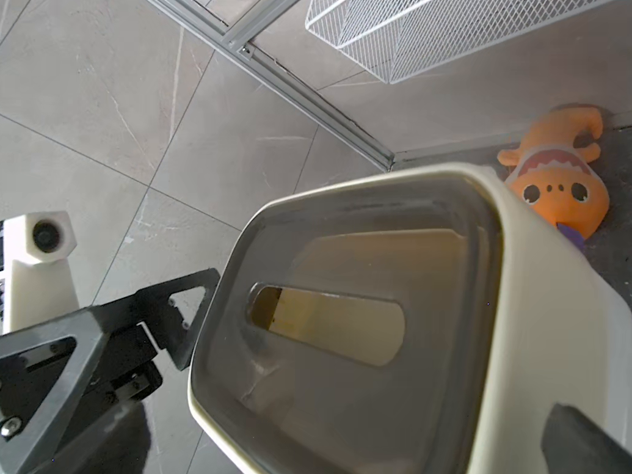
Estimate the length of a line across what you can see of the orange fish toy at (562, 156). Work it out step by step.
Physical size ~ 13.1 cm
Opposite edges: (530, 129), (608, 196)
Apparent size = sqrt((608 - 530)**2 + (196 - 129)**2) = 103 px
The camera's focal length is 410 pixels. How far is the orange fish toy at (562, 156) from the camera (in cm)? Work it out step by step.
Depth = focal length * physical size / apparent size = 410 * 13.1 / 103 = 52.1 cm
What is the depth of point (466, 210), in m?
0.129
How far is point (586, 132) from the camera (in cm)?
58.6
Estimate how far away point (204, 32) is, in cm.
72.5
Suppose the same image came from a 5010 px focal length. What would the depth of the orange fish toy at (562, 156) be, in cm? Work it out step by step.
Depth = focal length * physical size / apparent size = 5010 * 13.1 / 103 = 637.2 cm
